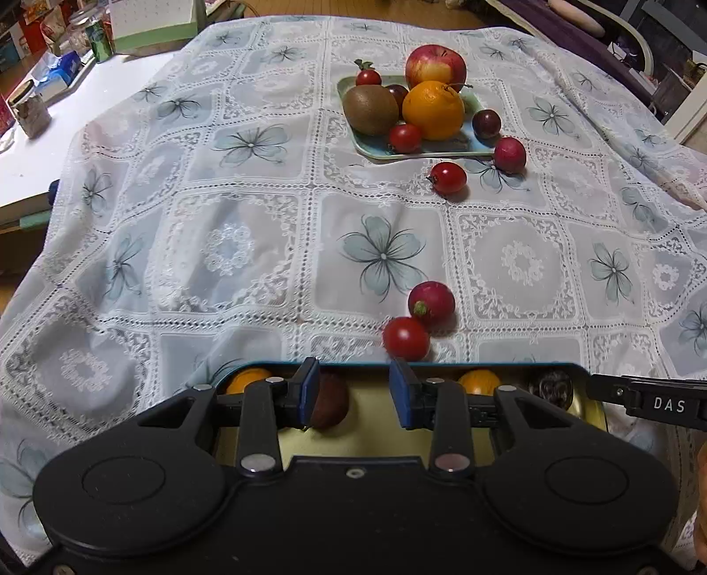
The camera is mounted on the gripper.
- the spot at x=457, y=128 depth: 32.0 cm.
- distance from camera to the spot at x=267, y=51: 43.0 cm.
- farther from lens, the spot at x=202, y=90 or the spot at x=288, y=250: The spot at x=202, y=90.
